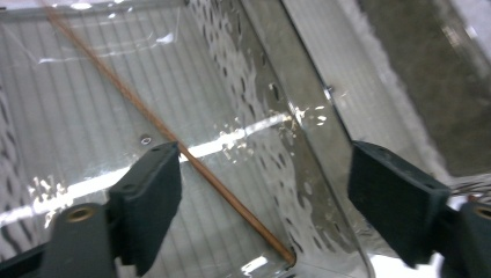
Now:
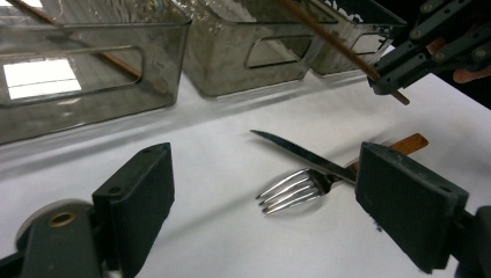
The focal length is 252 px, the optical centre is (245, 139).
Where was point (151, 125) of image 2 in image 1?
out of view
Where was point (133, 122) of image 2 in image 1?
out of view
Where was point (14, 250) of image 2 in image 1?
out of view
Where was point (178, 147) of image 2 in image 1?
out of view
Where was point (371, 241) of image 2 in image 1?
out of view
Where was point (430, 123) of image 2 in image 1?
out of view
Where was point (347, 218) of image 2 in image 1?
out of view
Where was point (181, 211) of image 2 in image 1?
out of view
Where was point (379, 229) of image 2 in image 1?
out of view
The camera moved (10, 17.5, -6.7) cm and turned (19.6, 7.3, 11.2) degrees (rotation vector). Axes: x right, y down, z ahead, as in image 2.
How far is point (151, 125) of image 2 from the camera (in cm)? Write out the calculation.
In image 1: out of view, so can't triangulate
Depth ≈ 19.8 cm
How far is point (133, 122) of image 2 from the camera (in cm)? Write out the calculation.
In image 1: out of view, so can't triangulate
Depth ≈ 19.5 cm
